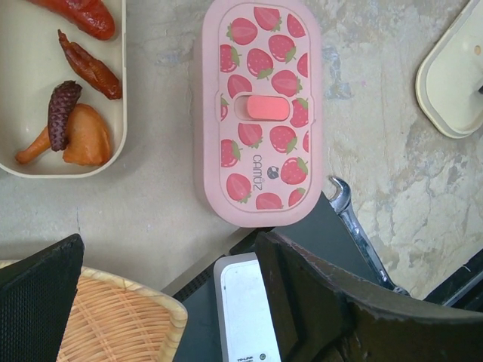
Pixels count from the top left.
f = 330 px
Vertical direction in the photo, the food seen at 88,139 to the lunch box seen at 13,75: up.
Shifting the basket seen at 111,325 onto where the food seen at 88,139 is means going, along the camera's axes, 1.6 cm left, 14.9 cm up and 0.6 cm back.
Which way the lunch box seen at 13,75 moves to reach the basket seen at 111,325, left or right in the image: right.
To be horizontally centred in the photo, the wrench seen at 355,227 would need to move left.
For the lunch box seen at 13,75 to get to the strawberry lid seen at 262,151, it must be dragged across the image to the right.
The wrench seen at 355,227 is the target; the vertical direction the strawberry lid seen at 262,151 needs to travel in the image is down.
